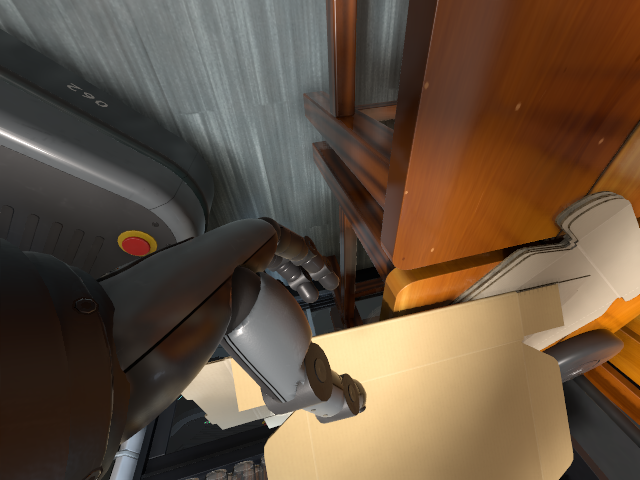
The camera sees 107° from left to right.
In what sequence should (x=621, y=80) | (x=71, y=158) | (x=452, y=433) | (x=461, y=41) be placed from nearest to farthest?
(x=461, y=41) → (x=621, y=80) → (x=452, y=433) → (x=71, y=158)

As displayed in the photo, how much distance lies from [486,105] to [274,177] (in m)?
0.52

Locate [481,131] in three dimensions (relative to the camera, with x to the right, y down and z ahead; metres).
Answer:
(0.085, -0.057, 0.125)

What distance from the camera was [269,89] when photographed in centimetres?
47.8

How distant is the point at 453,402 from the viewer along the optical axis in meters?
0.22

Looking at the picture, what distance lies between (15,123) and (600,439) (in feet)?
4.25

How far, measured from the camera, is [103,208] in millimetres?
306

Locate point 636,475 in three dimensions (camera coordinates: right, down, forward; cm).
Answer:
(75.5, 56.2, 56.7)

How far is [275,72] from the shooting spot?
18.22 inches

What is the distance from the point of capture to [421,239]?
0.547 ft

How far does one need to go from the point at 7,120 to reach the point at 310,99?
0.38 meters

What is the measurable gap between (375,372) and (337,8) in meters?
0.35

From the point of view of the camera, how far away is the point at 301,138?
54.9 centimetres

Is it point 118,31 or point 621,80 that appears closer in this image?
point 621,80

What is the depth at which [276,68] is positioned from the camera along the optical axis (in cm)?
45.9

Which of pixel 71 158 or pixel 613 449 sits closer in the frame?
pixel 71 158

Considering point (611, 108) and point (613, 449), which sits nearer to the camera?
point (611, 108)

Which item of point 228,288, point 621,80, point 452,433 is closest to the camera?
point 228,288

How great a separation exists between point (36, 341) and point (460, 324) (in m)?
0.26

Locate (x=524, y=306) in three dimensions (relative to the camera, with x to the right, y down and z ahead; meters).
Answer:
(0.199, 0.065, 0.231)

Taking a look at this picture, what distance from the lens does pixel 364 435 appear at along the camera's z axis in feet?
0.67

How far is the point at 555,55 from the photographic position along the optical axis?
11.0cm

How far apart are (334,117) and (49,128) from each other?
32.8 cm
